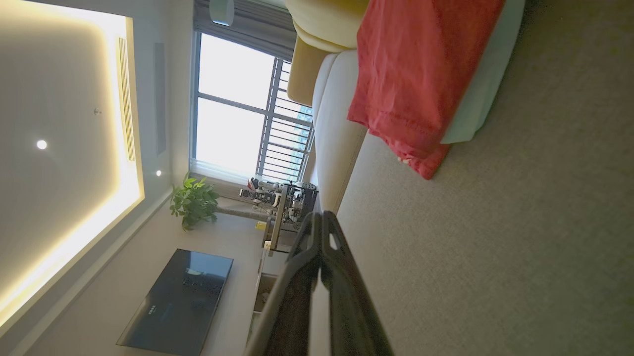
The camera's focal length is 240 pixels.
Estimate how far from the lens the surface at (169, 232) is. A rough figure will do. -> 320cm.
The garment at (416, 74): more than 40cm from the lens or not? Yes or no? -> No.
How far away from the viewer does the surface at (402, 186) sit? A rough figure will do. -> 26cm.
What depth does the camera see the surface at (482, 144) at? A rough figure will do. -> 16cm.
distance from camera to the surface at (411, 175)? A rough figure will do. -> 24cm.
